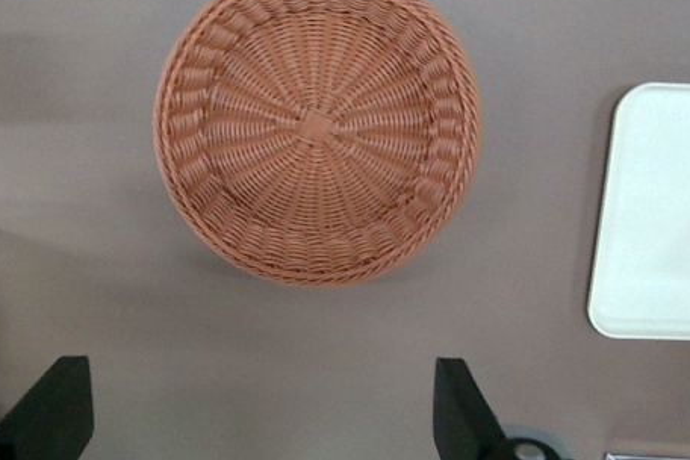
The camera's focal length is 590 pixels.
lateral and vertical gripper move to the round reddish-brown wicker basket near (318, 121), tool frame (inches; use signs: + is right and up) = (0.8, 1.5)
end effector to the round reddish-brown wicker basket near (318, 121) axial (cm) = 41.5
